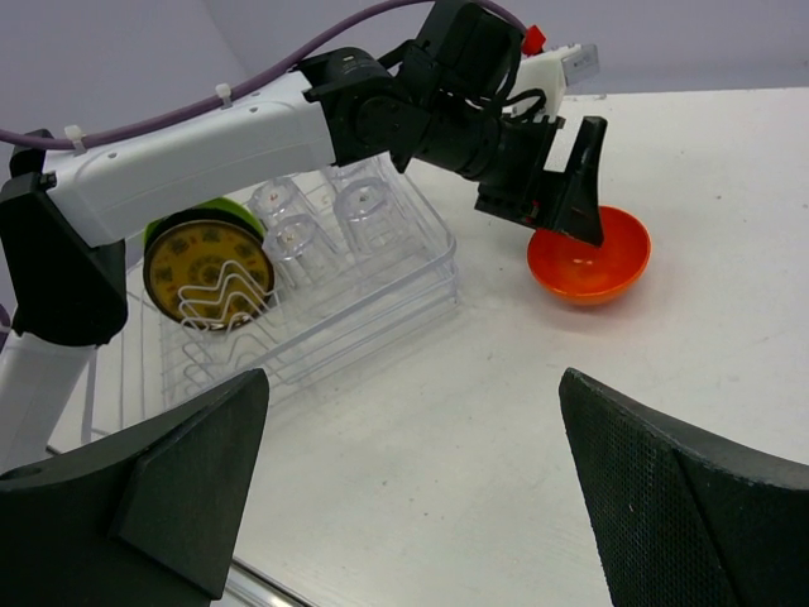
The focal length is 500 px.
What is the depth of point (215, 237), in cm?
58.9
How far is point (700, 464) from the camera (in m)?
0.08
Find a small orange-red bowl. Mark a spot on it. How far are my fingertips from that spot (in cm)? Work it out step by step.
Where the fingertips would meet: at (409, 371), depth ≈ 14.9 cm
Small orange-red bowl: at (590, 259), depth ≈ 50.4 cm
Forward = object depth - fingertip depth = 50.4 - 14.9 = 35.5 cm
Right of the fingertips ≈ 18.0 cm
Down from the fingertips ≈ -7.0 cm
Straight-line distance = √(forward² + right² + down²) = √(35.5² + 18.0² + (-7.0)²) = 40.4 cm
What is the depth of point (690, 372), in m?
0.43
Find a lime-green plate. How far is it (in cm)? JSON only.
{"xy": [239, 211], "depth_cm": 61.4}
